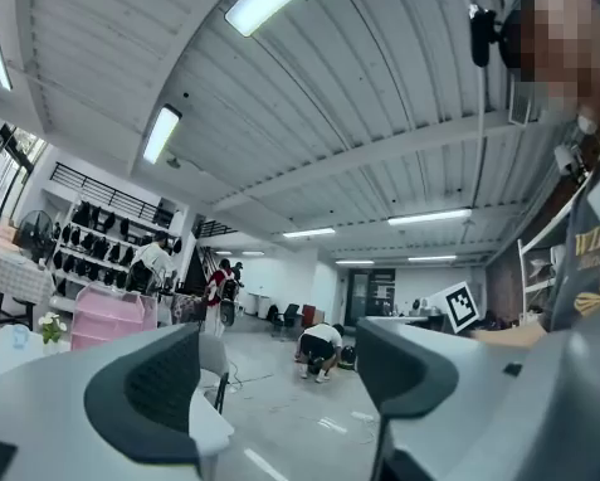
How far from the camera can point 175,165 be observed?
2101mm

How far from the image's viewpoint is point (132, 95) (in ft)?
4.36

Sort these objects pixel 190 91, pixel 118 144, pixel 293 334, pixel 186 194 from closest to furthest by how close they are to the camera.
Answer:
pixel 190 91 < pixel 118 144 < pixel 186 194 < pixel 293 334

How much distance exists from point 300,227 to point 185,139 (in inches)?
129.83

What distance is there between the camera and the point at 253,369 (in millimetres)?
2583

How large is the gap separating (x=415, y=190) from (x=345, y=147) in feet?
4.56

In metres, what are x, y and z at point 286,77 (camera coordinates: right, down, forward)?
(-0.092, -1.412, 1.337)

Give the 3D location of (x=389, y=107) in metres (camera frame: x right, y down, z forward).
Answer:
(0.862, -1.236, 1.498)

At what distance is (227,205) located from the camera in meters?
3.72

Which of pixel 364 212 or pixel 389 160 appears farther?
pixel 364 212

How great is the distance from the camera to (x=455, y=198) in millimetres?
2582

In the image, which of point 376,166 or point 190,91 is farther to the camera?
point 376,166

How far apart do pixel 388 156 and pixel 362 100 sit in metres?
0.66

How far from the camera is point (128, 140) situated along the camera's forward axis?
6.768ft

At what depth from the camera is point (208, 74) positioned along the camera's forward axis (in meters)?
1.28

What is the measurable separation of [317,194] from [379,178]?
3.460 feet

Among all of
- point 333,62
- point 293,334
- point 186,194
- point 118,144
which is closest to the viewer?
point 333,62

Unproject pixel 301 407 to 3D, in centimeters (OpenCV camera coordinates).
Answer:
(5.2, 191.0, 178.1)

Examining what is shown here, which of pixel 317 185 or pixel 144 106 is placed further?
pixel 317 185

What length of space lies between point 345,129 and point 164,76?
70.80 inches

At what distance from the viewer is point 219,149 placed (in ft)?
7.59

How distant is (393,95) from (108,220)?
404.5 centimetres

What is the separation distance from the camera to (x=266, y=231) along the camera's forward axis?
5.48 m
